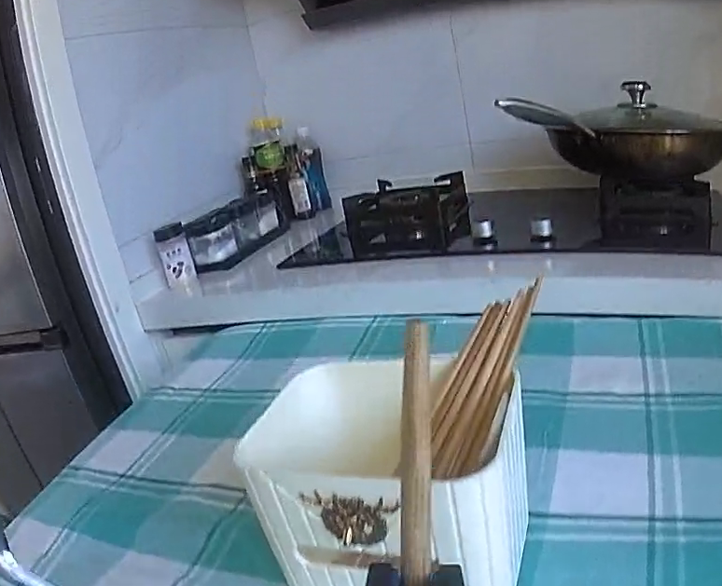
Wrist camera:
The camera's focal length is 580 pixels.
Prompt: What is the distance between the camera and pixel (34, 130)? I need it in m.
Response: about 0.818 m

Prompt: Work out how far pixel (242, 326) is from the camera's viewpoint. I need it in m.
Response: about 0.888 m

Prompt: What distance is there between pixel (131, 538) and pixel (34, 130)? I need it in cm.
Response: about 69.9 cm

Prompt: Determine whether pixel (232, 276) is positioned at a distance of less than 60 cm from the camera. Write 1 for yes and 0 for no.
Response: 0

